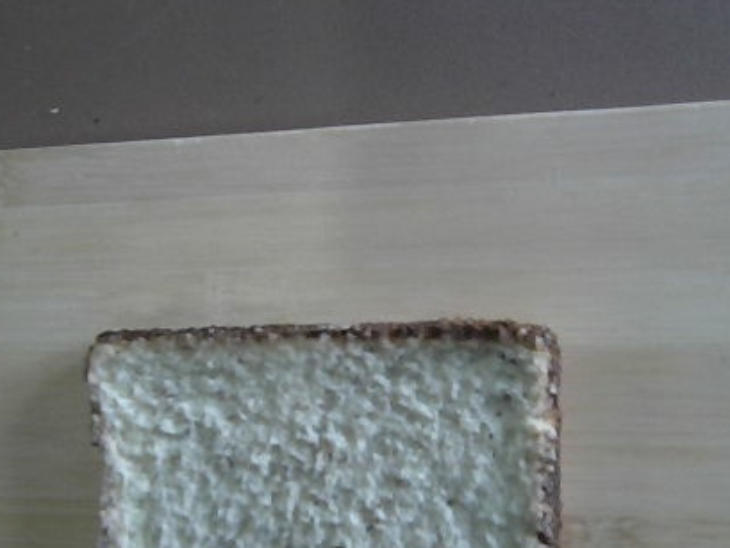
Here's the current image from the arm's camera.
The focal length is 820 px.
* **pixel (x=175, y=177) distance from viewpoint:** 21 cm
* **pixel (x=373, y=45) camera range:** 21 cm
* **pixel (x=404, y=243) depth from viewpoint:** 20 cm
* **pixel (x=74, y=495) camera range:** 21 cm
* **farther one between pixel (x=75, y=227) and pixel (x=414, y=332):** pixel (x=75, y=227)
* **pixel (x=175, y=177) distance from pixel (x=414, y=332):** 8 cm
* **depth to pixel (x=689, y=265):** 18 cm
